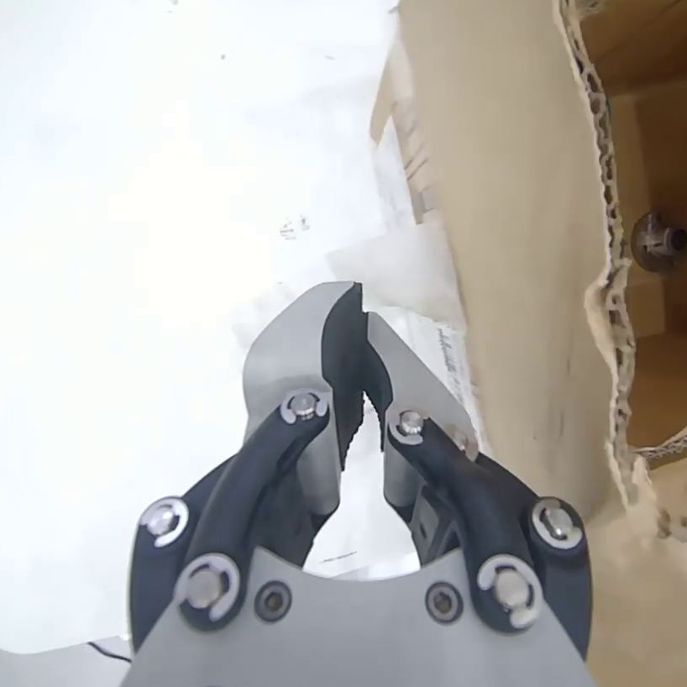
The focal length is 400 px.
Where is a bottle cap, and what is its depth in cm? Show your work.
Location: (658, 241)
Opposite edges: (632, 230), (683, 259)
Size in pixels = sqrt((683 - 632)**2 + (259 - 230)**2) = 59 px
Real size ~ 4.8 cm
Distance from the camera = focal length * real size / size in pixels = 400 * 4.8 / 59 = 32.5 cm
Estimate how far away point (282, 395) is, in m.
0.100
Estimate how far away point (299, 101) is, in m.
0.314
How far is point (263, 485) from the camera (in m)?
0.078
